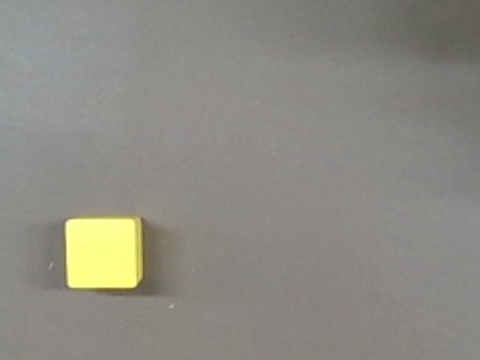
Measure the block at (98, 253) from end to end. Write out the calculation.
True size ≈ 5.3 cm
Edges: (67, 253), (141, 253)
Size in the image = 141 - 67 = 74 px
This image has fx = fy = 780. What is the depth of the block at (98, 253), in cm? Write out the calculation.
Distance from the camera = focal length * true size / size in the image = 780 * 5.3 / 74 = 55.9 cm
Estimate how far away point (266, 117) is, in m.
0.584
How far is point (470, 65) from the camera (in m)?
0.573
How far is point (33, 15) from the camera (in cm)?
57.9
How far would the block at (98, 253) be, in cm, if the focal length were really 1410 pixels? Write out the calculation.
Distance from the camera = focal length * true size / size in the image = 1410 * 5.3 / 74 = 101.0 cm
